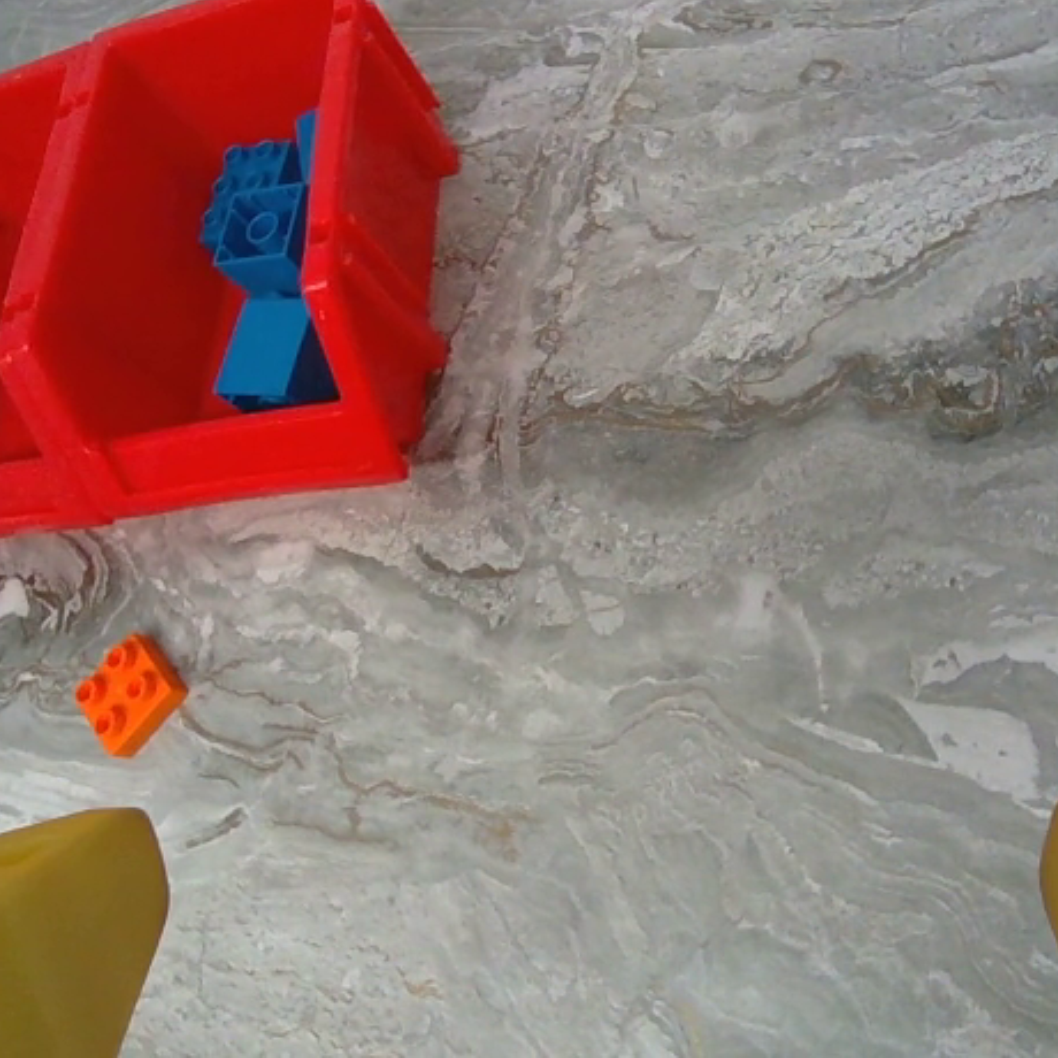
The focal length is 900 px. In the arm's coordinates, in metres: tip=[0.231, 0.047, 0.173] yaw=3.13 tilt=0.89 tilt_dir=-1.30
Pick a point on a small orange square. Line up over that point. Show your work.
Small orange square: at (129, 693)
Where the gripper would land: (807, 867)
Offset right in the image ≈ -0.228 m
Offset up in the image ≈ 0.062 m
Image right, in the arm's axes = (cos(yaw), sin(yaw)) = (cos(3.13), sin(3.13)) = (-1.000, 0.012)
Image up, in the arm's axes = (-sin(yaw), cos(yaw)) = (-0.012, -1.000)
Move = offset right × image right + offset up × image up = -0.228 × (-1.000, 0.012) + 0.062 × (-0.012, -1.000) = (0.227, -0.065) m
Goal = tip + move = (0.231, 0.047) + (0.227, -0.065) = (0.458, -0.018) m
Length of the move = √(0.227² + (-0.065)²) = 0.236 m
Lined up to begin with (within 0.02 m)? 0.236 ≥ 0.02, so no
